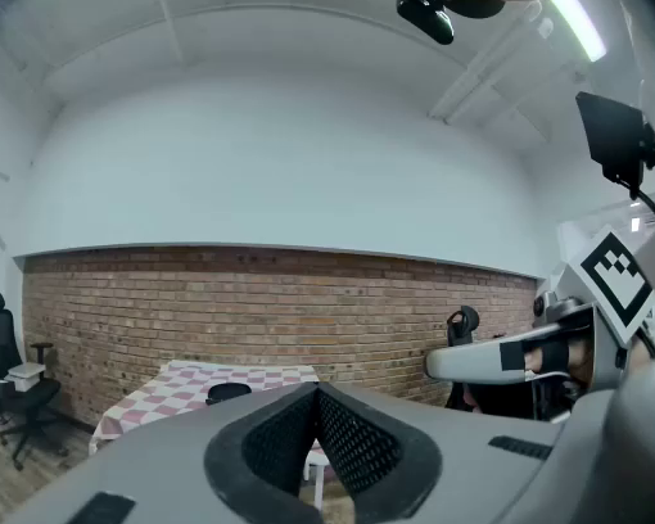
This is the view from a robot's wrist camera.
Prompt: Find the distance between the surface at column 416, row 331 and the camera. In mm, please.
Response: 1210 mm

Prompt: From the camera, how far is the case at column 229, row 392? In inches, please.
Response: 23.0 in

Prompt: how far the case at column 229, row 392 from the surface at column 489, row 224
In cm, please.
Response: 208.5 cm

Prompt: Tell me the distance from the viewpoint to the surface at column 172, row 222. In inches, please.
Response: 33.8 in

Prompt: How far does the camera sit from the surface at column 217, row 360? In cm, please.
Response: 90.6 cm

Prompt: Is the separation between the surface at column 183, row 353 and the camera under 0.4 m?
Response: No

